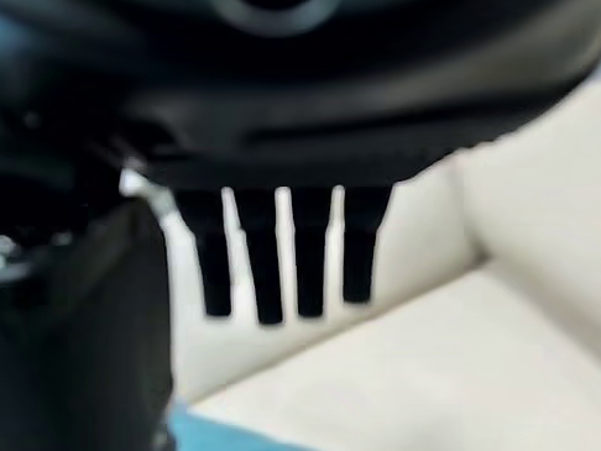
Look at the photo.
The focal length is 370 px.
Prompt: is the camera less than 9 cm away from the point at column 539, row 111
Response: yes

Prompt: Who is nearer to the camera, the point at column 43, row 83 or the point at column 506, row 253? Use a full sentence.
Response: Of the point at column 43, row 83 and the point at column 506, row 253, the shallower in depth is the point at column 43, row 83.

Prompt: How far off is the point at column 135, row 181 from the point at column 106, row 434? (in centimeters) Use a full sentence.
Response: Measured in 3D, the distance from the point at column 106, row 434 to the point at column 135, row 181 is 4.7 cm.

